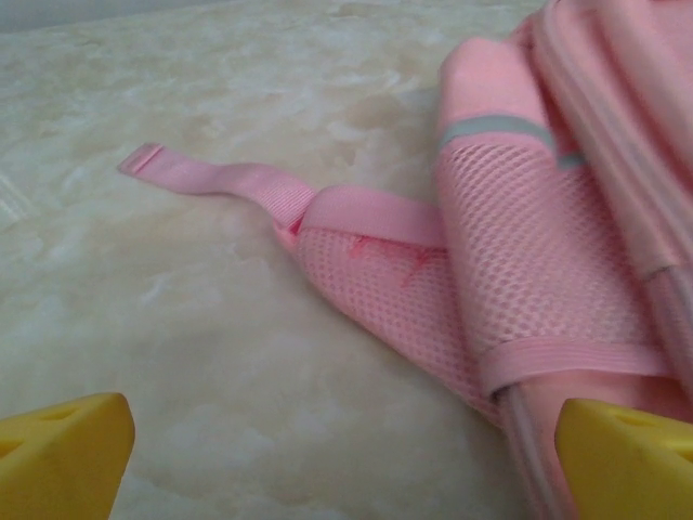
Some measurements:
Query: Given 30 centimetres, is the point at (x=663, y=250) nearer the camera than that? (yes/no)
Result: yes
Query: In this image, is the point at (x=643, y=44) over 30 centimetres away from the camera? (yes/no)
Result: no
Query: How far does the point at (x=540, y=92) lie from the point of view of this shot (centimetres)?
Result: 17.6
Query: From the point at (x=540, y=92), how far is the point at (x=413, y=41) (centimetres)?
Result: 16.0
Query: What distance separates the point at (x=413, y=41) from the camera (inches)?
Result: 12.0
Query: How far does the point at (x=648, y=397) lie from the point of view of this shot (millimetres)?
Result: 114
